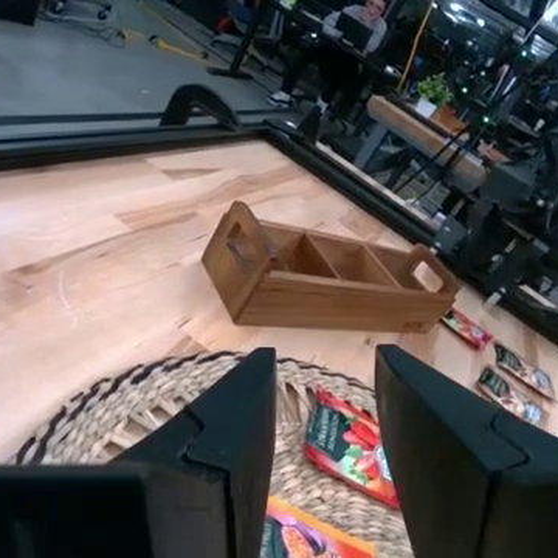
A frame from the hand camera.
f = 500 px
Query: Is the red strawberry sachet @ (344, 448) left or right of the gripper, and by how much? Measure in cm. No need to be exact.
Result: Right: 3 centimetres.
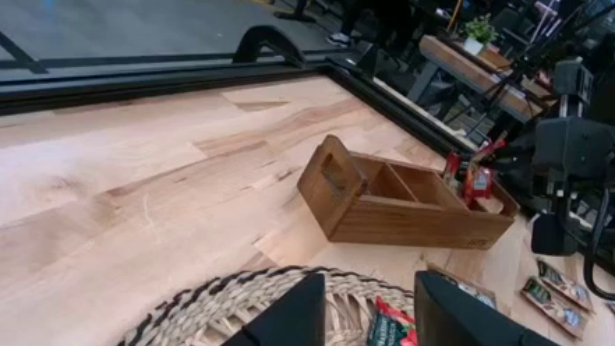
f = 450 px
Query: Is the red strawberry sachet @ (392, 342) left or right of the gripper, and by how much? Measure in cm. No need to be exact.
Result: Right: 3 centimetres.
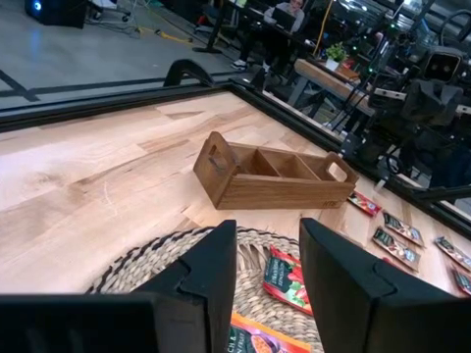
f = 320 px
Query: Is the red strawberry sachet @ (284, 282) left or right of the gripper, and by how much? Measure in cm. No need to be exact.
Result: Right: 3 centimetres.
